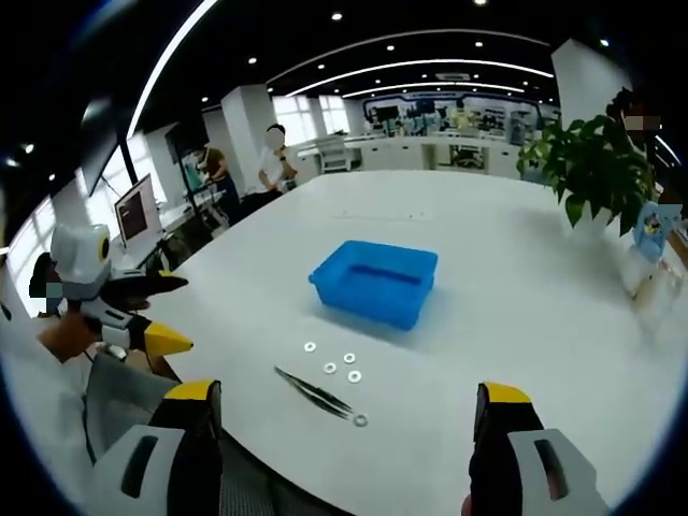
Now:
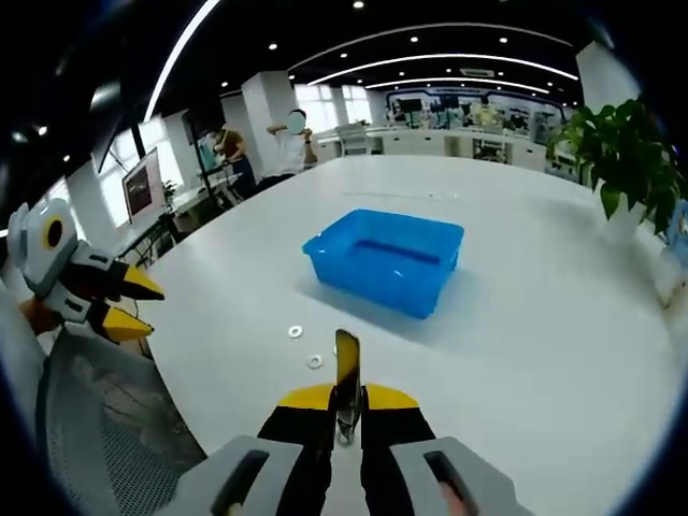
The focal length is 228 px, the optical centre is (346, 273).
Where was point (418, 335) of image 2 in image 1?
[407, 344]
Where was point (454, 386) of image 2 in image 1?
[436, 378]
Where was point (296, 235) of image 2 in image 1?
[292, 261]
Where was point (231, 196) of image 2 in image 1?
[216, 213]
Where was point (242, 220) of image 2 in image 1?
[237, 245]
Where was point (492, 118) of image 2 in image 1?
[468, 121]
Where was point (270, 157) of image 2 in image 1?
[251, 172]
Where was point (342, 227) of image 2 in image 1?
[337, 256]
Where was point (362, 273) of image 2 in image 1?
[360, 297]
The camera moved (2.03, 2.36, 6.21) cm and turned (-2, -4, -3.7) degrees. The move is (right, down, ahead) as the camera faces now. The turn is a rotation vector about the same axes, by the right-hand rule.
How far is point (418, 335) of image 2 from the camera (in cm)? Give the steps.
Same point in image 1: (407, 344)
Lens distortion: small
Corrected for the turn = (407, 344) rotated by (2, 4, 3.7) degrees = (419, 341)
Parallax in y = 341 - 335 = 6 px, too small to triangulate
Depth ≈ 20.8 cm
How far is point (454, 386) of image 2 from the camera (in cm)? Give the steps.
Same point in image 1: (436, 378)
Lens distortion: too large to triangulate
Depth ≈ 15.8 cm
